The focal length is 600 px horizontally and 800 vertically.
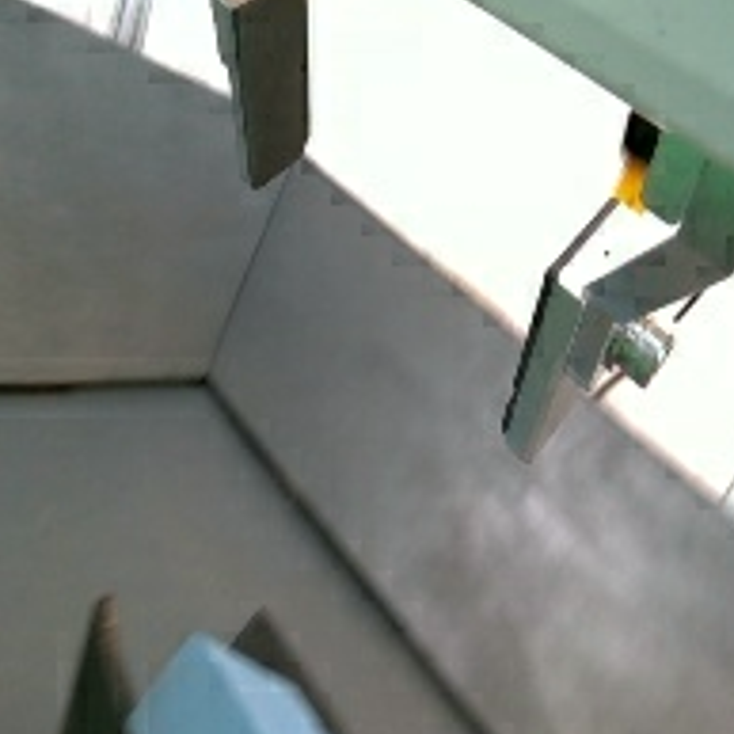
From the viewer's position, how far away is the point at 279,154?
15.3 centimetres

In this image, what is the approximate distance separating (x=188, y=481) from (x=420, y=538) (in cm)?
16.5

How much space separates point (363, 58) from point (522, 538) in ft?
1.55

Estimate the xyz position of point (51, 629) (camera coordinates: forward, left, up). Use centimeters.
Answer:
(27.6, 15.1, -9.4)

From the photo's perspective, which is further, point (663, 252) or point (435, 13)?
point (435, 13)

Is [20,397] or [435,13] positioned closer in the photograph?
[20,397]

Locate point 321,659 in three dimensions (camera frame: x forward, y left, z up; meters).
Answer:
(0.350, 0.027, -0.131)

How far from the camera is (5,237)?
1.255 feet

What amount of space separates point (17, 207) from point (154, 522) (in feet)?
0.61

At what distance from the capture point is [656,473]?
428 mm

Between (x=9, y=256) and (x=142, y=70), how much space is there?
16.8 cm

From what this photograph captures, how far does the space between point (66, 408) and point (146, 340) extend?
0.263ft

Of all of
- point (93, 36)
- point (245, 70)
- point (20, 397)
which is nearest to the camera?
point (245, 70)

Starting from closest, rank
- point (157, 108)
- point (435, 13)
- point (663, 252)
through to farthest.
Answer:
point (663, 252) → point (157, 108) → point (435, 13)

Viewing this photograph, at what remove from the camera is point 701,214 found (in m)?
0.09

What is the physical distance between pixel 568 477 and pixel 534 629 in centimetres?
9.0

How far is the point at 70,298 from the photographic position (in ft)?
1.36

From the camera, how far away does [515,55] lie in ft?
2.03

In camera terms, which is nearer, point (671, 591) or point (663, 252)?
point (663, 252)

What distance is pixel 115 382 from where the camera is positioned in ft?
1.44

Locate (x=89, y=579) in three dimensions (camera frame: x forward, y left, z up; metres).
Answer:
(0.307, 0.147, -0.085)

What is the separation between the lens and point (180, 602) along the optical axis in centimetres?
32.8

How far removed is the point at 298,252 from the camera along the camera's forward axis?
1.828 ft
